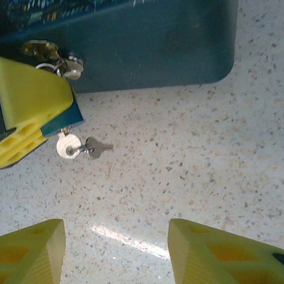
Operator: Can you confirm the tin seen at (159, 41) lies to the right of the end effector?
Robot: Yep
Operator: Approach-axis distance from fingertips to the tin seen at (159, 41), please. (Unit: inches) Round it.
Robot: Roughly 2 inches
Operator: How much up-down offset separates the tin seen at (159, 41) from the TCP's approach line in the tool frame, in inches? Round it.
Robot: Up by 3 inches
